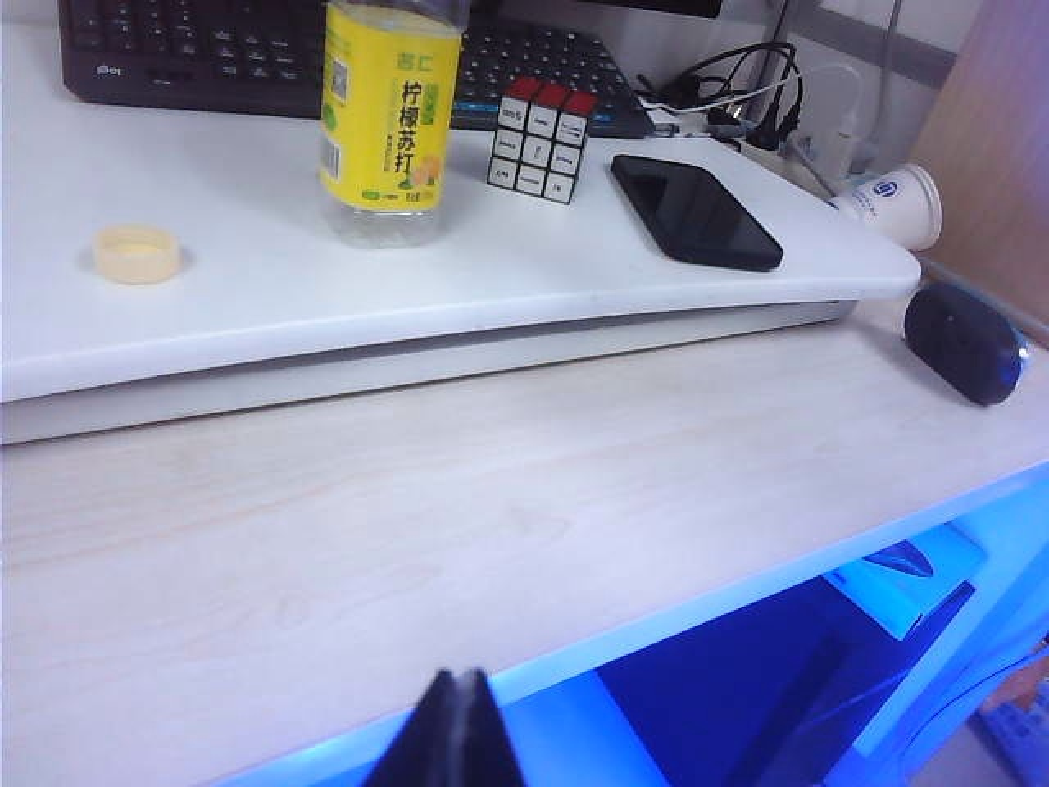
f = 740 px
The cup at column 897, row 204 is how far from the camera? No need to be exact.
62 centimetres
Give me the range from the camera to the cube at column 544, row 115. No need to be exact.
47 centimetres
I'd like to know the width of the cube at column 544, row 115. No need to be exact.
6 centimetres
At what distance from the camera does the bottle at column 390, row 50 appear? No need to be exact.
33 centimetres
